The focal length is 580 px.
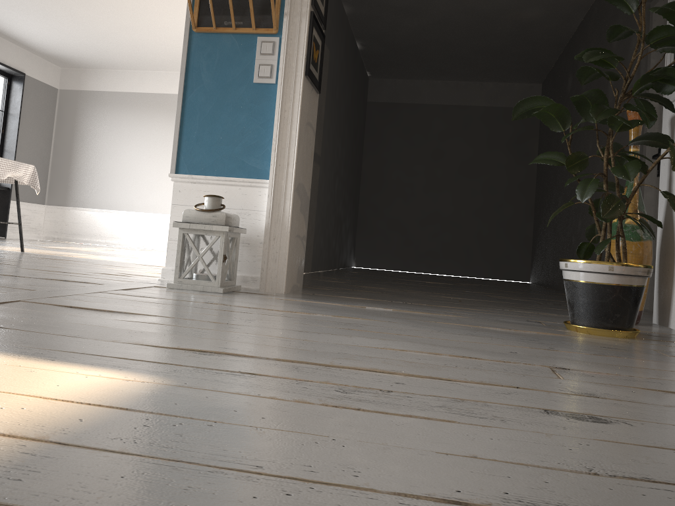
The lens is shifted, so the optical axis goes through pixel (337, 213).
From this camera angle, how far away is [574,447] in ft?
2.75

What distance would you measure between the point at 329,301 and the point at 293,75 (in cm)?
123

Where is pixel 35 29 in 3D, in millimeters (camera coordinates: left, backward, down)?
(4283, -8265, -2597)

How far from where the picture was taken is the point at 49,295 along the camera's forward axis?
84.0 inches

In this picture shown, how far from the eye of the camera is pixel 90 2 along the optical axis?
280 inches

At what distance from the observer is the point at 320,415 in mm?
899

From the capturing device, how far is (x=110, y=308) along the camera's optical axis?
1.92 m

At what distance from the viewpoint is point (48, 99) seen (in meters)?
9.88

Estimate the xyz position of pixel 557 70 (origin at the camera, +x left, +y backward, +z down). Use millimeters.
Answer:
(-2890, -7668, -1872)

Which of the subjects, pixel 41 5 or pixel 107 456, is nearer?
pixel 107 456

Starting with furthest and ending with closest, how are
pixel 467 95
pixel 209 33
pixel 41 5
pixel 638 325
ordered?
pixel 467 95
pixel 41 5
pixel 209 33
pixel 638 325

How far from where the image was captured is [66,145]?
10017 mm

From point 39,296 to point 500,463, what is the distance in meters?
1.85

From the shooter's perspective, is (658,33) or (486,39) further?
(486,39)

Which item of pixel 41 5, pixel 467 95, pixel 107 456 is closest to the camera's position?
pixel 107 456

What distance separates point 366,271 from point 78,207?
5.30 meters

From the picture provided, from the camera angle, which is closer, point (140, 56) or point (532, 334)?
point (532, 334)

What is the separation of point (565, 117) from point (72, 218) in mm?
9210

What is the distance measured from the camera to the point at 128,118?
9870 mm

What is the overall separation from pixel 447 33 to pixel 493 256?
11.2 feet

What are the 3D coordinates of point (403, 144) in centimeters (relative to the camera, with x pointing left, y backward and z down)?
(-102, -909, -107)

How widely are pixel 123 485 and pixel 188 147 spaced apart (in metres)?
2.79

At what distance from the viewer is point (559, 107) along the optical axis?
2.46m
